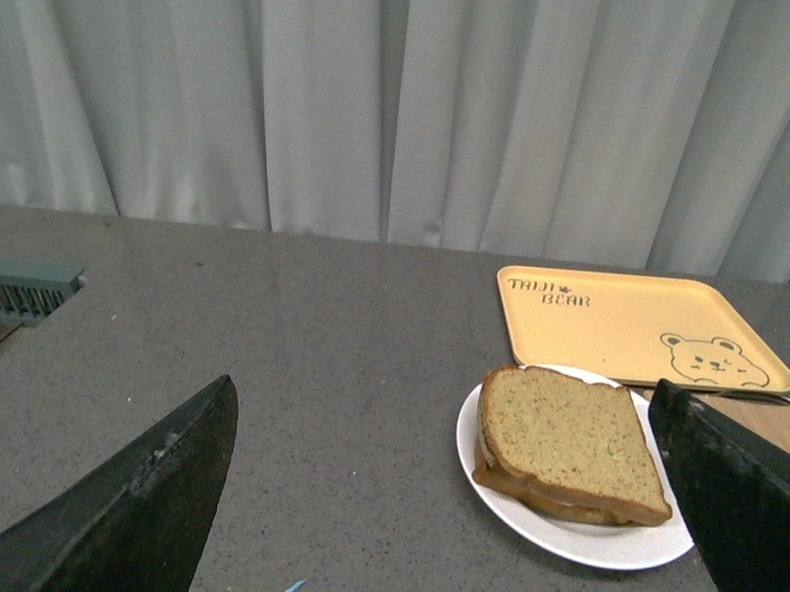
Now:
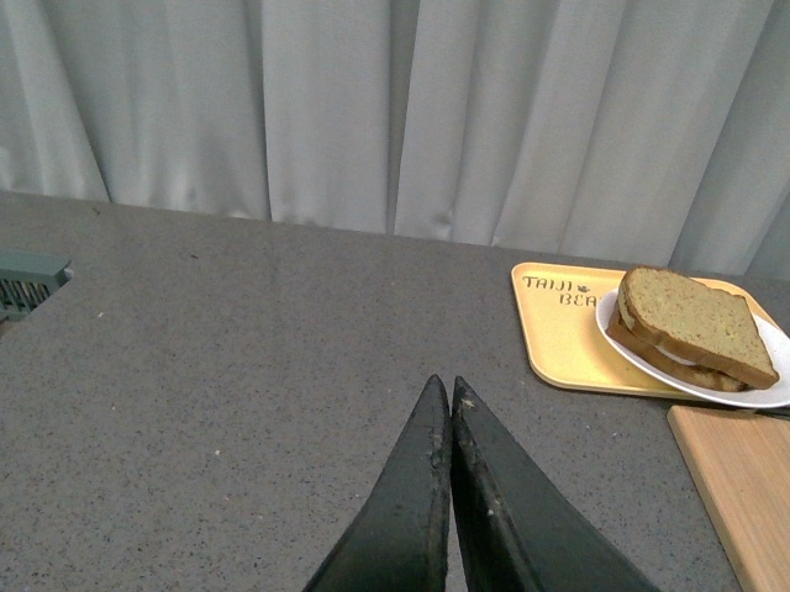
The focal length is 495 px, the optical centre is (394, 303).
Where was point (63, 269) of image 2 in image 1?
[77, 277]
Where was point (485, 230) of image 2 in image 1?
[473, 236]
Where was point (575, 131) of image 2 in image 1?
[553, 143]
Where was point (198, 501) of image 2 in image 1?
hidden
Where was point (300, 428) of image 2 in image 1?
[301, 415]
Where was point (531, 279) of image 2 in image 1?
[516, 281]
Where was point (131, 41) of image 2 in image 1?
[141, 66]
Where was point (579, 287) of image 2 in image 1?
[561, 288]
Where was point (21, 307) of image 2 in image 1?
[36, 314]
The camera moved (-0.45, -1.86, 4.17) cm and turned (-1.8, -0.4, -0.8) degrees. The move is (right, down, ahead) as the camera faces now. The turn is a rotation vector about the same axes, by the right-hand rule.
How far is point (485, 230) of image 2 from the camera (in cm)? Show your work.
Same point in image 1: (473, 236)
Lens distortion: small
Corrected for the turn = (473, 236) rotated by (1.8, 0.4, 0.8) degrees = (478, 221)
Shift in y = 221 - 230 = -9 px, too small to triangulate
Depth ~ 70.9 cm
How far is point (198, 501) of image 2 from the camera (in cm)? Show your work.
Same point in image 1: hidden, so can't triangulate
Depth ~ 36.0 cm
